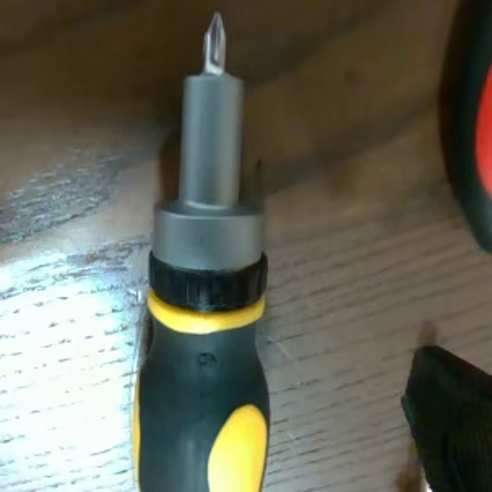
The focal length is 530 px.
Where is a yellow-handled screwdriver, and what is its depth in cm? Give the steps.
Position in the image: (200, 400)
Edge pixels: (153, 253), (262, 253)
Apparent size = 262 − 153 = 109 px
Real size ≈ 2.2 cm
Distance from the camera = focal length × real size / apparent size = 530 × 2.2 / 109 = 10.7 cm
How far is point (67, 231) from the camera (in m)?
0.120
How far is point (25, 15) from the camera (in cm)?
10.6
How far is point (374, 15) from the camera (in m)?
0.110
